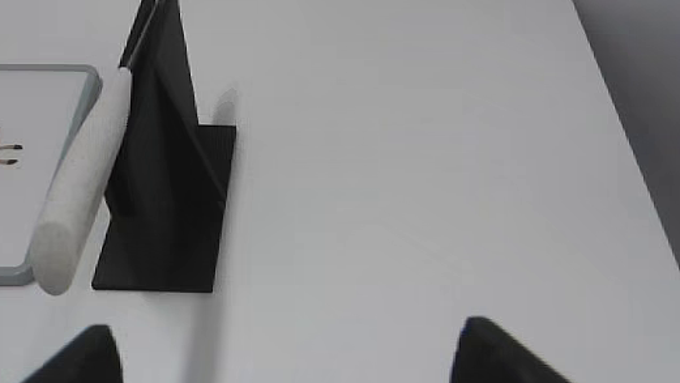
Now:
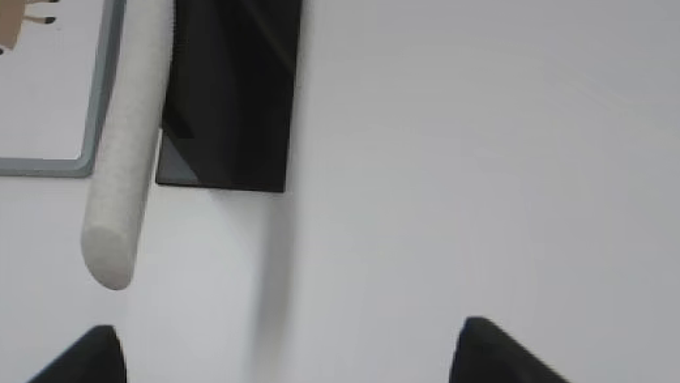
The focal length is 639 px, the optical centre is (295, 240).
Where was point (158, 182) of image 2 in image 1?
[96, 287]
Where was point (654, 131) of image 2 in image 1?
[525, 245]
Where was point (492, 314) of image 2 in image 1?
out of view
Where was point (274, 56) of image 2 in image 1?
[209, 182]
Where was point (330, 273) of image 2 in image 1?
[255, 361]
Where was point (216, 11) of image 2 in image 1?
[162, 126]
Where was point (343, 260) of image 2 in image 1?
[268, 349]
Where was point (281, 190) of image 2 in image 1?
[210, 290]
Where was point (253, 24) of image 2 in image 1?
[193, 148]
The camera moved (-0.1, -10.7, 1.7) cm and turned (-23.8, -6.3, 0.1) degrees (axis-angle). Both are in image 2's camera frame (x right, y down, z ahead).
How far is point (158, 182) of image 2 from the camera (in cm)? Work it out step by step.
In image 1: (96, 287)
Lens distortion: small
Without the rotation = (96, 287) rotated by (23.8, 6.3, -0.1) degrees = (163, 15)
Parallax in y = 15 − 182 = -167 px
Pixels from centre = 15 − 240 = -225 px
Depth = (focal length × move down − pixels from centre × move ahead) / parallax = (639 × (-10.7) − (-225) × 1.7) / (-167) = (-6837.3 − (-382.5)) / (-167) = -6454.8 / (-167) = 38.7 cm
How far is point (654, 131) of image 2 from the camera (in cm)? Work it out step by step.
In image 1: (525, 245)
Lens distortion: small
Without the rotation = (525, 245) rotated by (23.8, 6.3, -0.1) degrees = (635, -44)
Parallax in y = -44 − 131 = -175 px
Pixels from centre = -44 − 240 = -284 px
Depth = (focal length × move down − pixels from centre × move ahead) / parallax = (639 × (-10.7) − (-284) × 1.7) / (-175) = (-6837.3 − (-482.8)) / (-175) = -6354.5 / (-175) = 36.3 cm
